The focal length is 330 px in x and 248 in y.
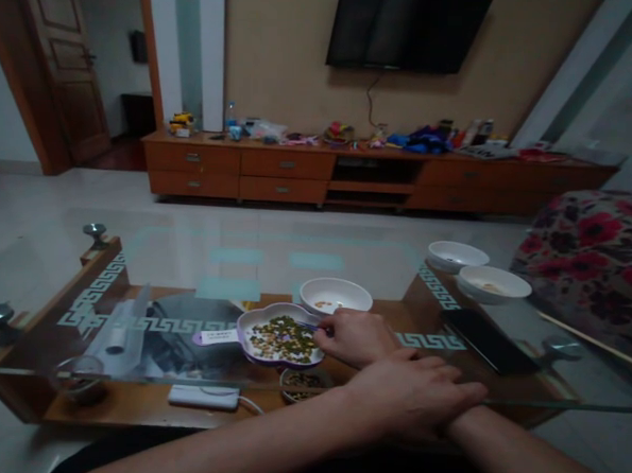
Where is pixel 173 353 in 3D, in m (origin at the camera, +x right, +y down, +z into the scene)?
(-0.339, 0.371, 0.713)

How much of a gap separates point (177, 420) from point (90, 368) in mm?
232

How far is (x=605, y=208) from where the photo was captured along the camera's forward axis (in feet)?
4.201

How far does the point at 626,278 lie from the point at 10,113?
316.1 centimetres

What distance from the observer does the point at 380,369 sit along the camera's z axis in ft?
1.127

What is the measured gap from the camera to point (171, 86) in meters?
1.882

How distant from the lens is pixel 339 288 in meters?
0.603

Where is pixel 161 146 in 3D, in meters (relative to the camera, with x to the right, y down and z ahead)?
(-0.849, -0.652, 1.740)

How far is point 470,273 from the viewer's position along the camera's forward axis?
0.756 metres

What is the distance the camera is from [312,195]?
2050 mm

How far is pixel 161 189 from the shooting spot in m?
1.849

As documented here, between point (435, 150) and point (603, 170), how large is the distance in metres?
0.993

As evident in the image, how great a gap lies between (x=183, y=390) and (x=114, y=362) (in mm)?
208

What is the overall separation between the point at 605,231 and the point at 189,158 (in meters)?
1.759

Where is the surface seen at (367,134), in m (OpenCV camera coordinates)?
(0.284, -0.817, 2.183)

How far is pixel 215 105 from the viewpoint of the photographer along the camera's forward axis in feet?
6.459

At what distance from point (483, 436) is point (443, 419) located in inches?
1.35

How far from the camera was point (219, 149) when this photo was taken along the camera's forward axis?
5.904 ft
